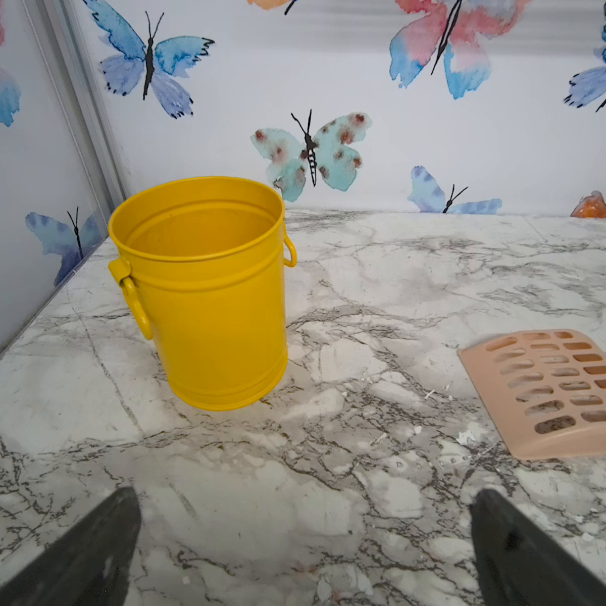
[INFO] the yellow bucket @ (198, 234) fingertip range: 7 in
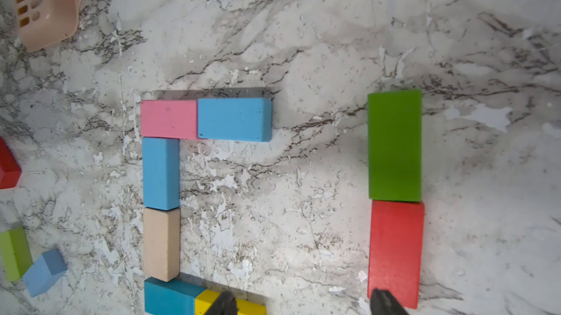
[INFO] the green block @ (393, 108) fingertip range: 4 in
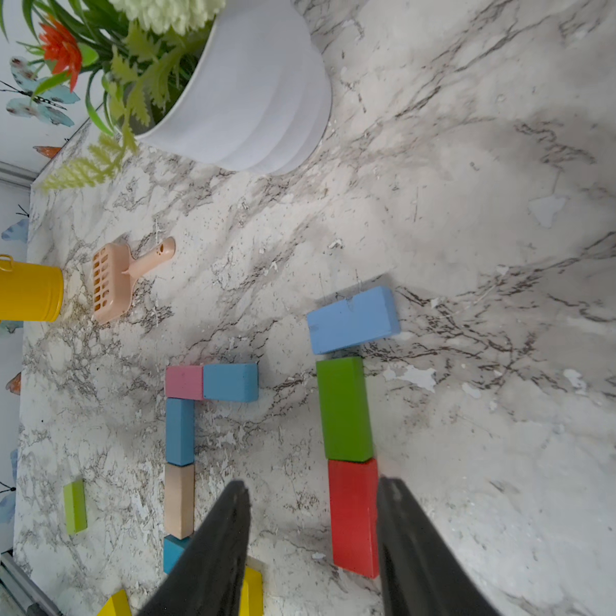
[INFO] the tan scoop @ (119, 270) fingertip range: 16 in
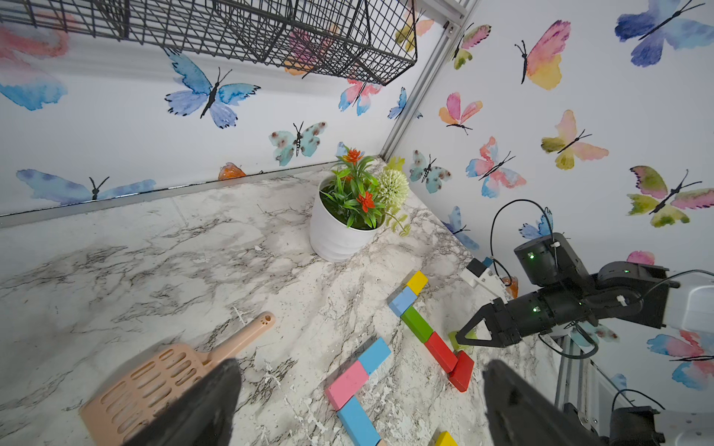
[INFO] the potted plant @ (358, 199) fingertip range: 12 in
